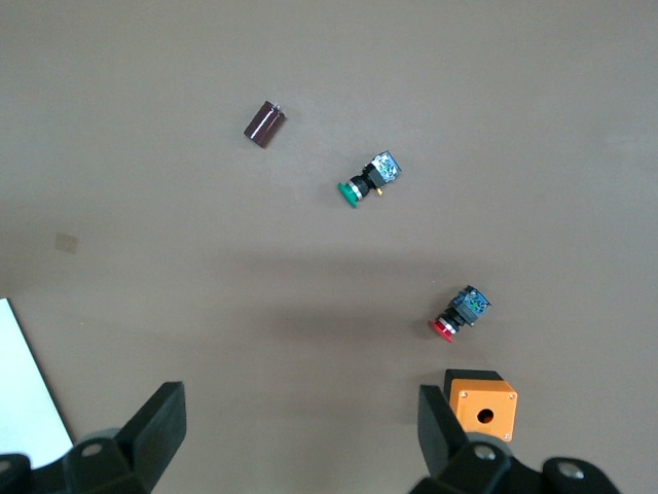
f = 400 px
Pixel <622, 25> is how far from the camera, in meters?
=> 0.503 meters.
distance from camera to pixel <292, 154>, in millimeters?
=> 526 millimeters.
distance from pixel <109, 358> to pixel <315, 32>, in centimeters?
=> 53.0 centimeters.
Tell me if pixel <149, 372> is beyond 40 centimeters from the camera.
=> Yes.
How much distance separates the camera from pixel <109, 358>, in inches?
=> 22.4 inches.
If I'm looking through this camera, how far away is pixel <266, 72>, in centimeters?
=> 51.0 centimeters.
